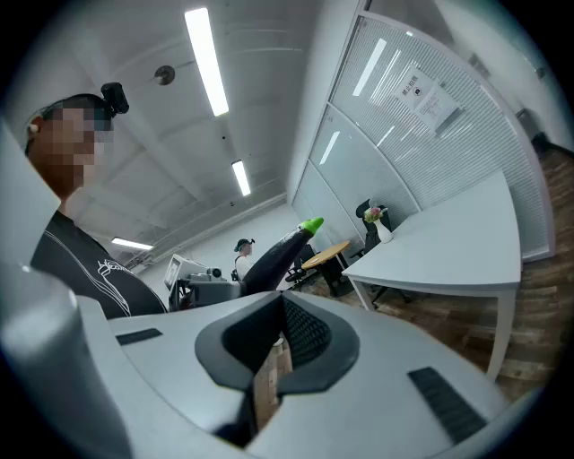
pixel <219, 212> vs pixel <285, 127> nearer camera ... Pixel <285, 127>
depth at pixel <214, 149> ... 2.75 m
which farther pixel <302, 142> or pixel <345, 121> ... Pixel <302, 142>
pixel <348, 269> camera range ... 1.00 m
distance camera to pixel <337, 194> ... 2.27 m
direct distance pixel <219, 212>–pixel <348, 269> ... 4.88 m
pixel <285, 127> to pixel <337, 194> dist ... 1.86 m
